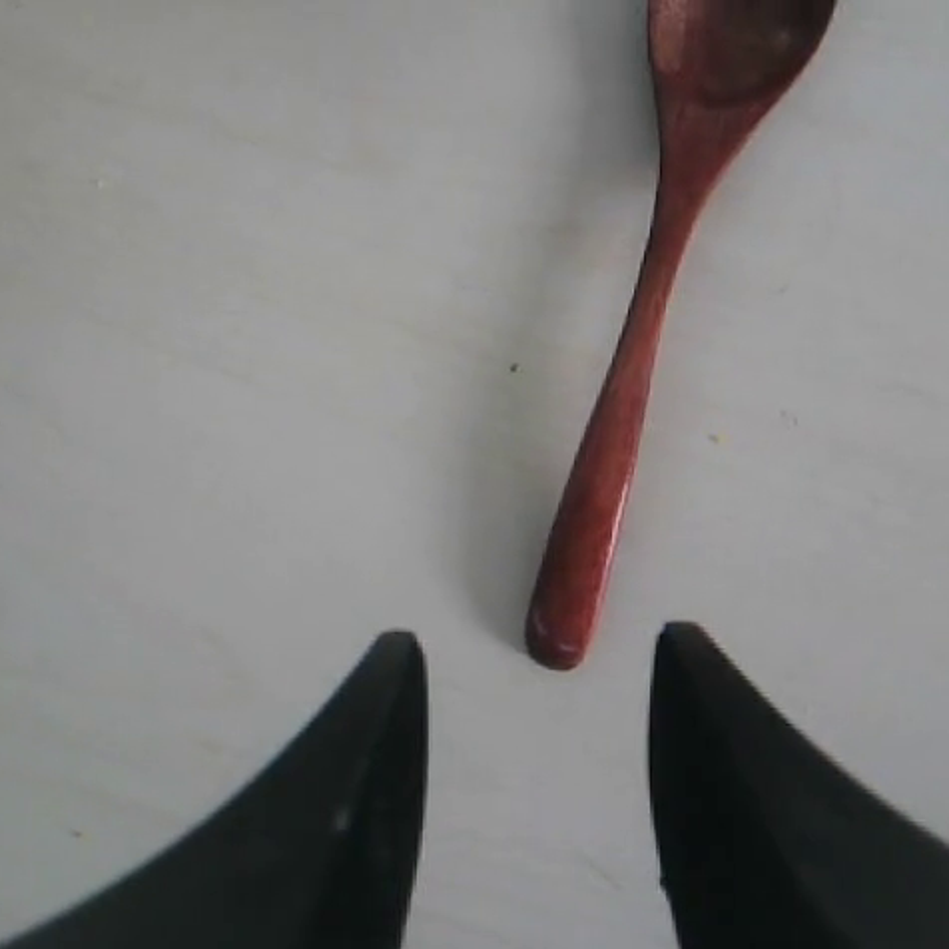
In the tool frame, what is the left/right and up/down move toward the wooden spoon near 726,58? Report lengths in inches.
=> 1.7 inches to the right; 2.9 inches up
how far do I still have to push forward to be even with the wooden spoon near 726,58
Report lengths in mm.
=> about 131 millimetres
